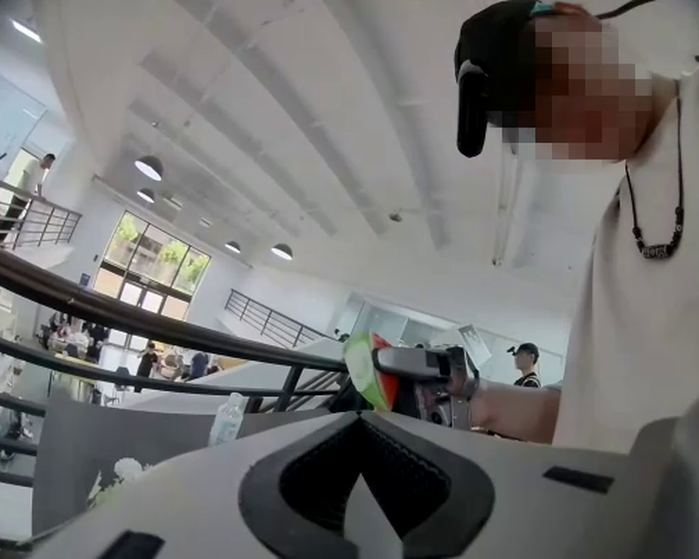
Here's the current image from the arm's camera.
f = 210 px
distant one of point 519,340, point 322,307	Point 322,307.
point 182,298 distance to camera	5.91 m.
depth of point 488,233	3.05 m.
more distant of point 291,301 / point 426,400	Point 291,301.
straight-line distance point 291,301 to point 182,298	3.89 m.
measured distance point 344,242 to point 426,400	5.65 m.
distance camera to point 344,242	5.76 m.
